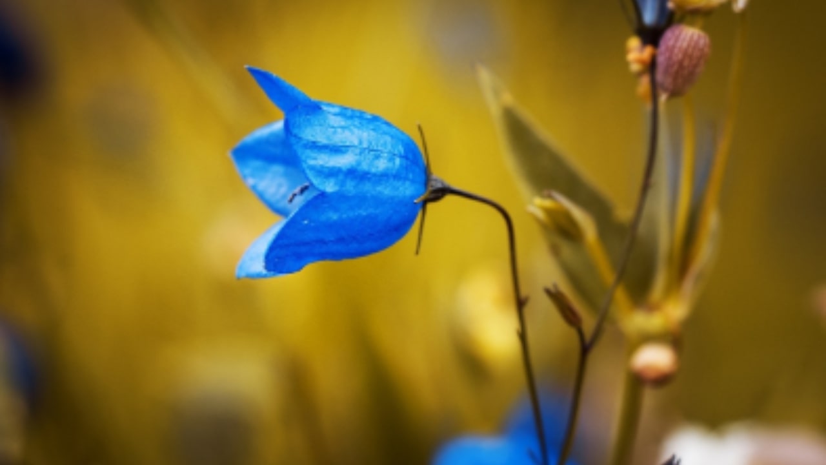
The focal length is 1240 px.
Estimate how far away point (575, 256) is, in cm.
15.1
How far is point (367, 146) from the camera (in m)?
0.129
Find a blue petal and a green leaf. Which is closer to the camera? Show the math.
Blue petal: pixel (339, 229), depth ≈ 12.6 cm
Green leaf: pixel (575, 187), depth ≈ 15.0 cm
Comparison: 12.6 < 15.0
Answer: blue petal
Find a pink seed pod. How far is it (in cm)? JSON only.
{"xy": [681, 59], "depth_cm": 12.8}
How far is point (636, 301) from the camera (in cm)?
15.5
